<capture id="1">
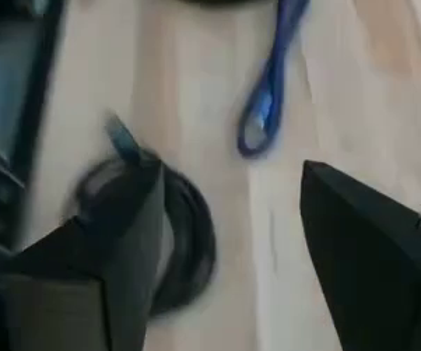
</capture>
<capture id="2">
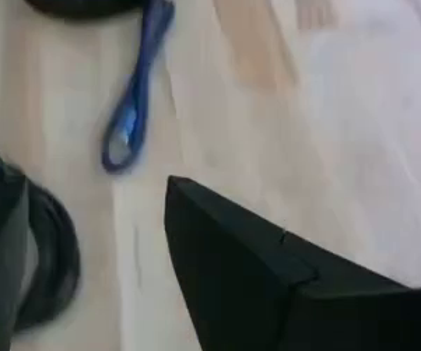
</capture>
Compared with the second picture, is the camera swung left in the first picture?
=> yes
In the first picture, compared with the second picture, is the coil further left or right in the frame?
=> right
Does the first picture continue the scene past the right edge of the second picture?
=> no
